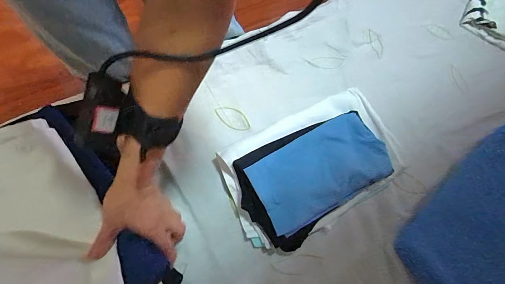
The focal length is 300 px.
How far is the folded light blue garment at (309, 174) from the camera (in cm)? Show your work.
Edges: (265, 208), (381, 140)
Real size ≈ 22.5 cm
Size in pixels = √((381 − 265)² + (208 − 140)²) = 134 px
Depth = focal length × real size / size in pixels = 300 × 22.5 / 134 = 50.4 cm
